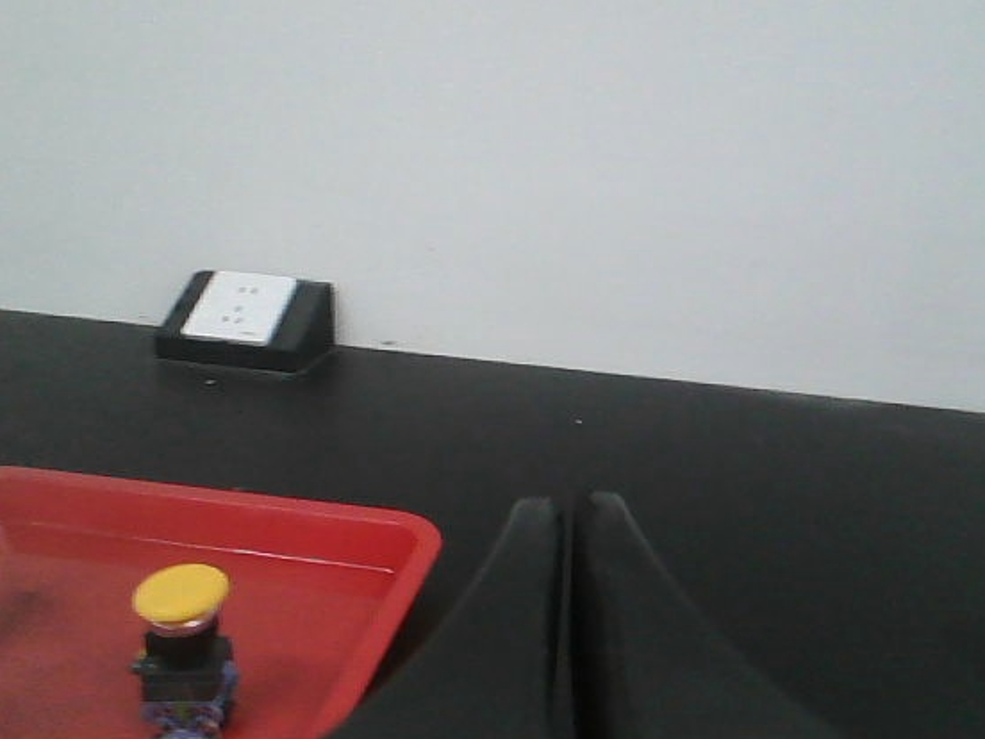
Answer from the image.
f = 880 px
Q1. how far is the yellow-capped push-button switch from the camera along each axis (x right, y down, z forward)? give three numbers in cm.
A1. -16.9, 11.2, 39.5

